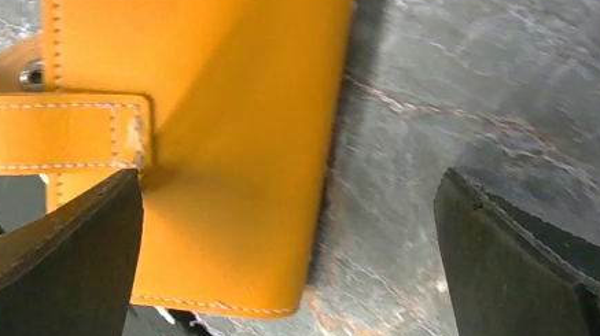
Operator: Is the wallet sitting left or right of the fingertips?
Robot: left
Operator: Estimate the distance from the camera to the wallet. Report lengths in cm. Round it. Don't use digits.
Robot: fourteen centimetres
